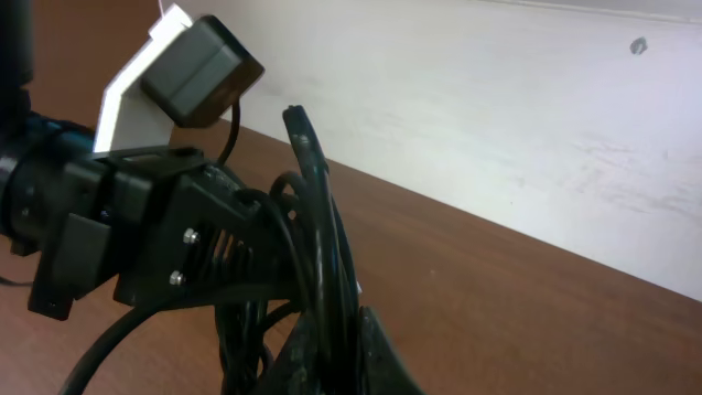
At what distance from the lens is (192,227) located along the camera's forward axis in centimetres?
15.6

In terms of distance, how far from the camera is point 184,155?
0.195 m

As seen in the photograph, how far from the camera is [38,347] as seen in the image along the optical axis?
1.352ft

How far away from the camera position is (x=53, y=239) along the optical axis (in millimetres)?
128

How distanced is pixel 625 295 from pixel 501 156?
28.4 centimetres

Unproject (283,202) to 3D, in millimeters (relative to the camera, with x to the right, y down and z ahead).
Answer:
(-33, 2, 175)

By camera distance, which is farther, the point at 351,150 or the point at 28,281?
the point at 351,150

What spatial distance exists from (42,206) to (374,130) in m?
0.641

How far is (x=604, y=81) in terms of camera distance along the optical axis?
499 millimetres

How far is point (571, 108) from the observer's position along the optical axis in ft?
1.753

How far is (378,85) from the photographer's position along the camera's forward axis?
27.27 inches

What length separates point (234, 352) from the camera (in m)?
0.175

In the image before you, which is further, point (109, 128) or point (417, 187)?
point (417, 187)

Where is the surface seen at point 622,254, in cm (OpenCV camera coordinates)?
(44.3, 9.3, 58.3)

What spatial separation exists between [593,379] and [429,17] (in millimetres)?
565

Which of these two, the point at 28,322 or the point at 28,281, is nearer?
the point at 28,322

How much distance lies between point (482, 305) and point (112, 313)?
501 millimetres

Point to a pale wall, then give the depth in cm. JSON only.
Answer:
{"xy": [494, 121], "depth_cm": 60.3}
